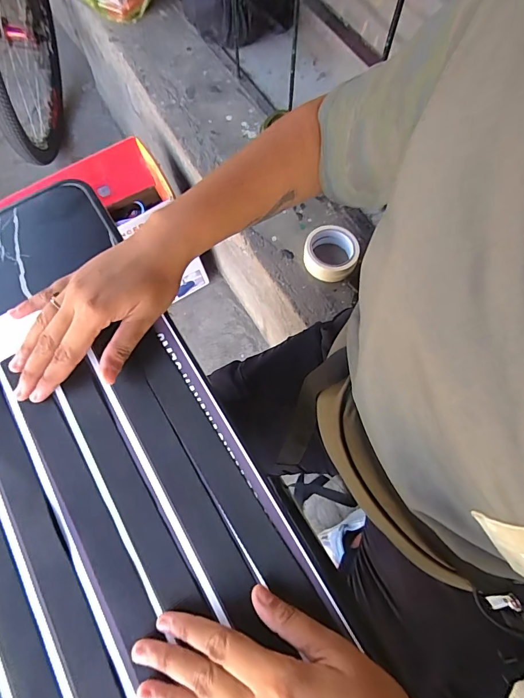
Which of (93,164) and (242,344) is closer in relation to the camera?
(93,164)

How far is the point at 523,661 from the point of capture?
1.077ft

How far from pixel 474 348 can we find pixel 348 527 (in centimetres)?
72.4

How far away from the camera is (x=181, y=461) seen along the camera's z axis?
29.8 cm

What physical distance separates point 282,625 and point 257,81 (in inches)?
40.03

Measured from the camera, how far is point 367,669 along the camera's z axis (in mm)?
228

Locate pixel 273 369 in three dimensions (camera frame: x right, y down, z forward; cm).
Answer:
(1.5, 2.7, 51.1)

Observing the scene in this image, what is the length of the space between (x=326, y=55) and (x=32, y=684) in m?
1.17

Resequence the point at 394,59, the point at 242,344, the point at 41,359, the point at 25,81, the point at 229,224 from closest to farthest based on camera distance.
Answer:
the point at 394,59, the point at 41,359, the point at 229,224, the point at 242,344, the point at 25,81

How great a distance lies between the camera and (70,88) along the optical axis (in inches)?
52.90

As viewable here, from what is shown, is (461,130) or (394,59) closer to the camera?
(461,130)

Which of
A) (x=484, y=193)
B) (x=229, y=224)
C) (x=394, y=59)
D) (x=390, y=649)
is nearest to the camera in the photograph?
(x=484, y=193)

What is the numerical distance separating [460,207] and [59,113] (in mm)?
1507

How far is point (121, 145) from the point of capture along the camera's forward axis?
2.893 feet

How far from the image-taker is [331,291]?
0.72 m

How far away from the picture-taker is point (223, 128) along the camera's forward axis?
84.2 centimetres

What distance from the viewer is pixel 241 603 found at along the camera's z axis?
25.6 cm

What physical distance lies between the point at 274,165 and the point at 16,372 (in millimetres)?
283

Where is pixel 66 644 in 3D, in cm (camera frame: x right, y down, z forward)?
(-12.9, 19.4, 25.9)

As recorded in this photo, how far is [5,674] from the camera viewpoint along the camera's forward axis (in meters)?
0.26

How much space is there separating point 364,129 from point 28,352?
0.32 meters

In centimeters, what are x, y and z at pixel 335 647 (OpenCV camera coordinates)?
(4.4, 17.8, 23.4)
